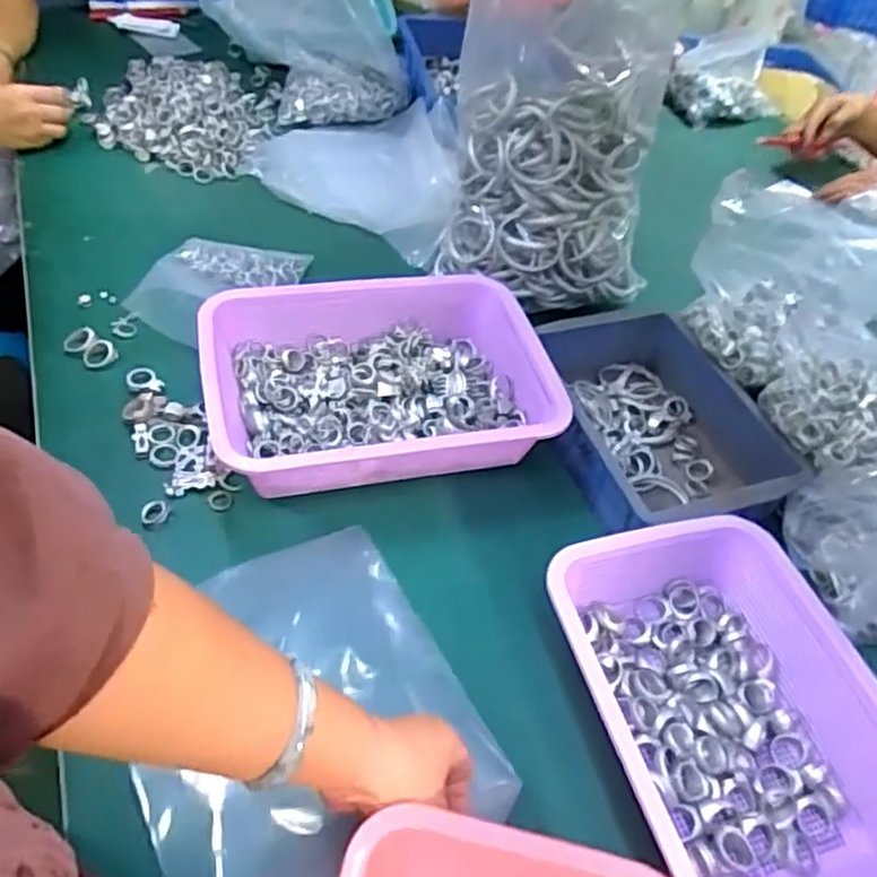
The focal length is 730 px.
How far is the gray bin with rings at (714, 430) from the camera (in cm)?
70.1
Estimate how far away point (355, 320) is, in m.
0.640
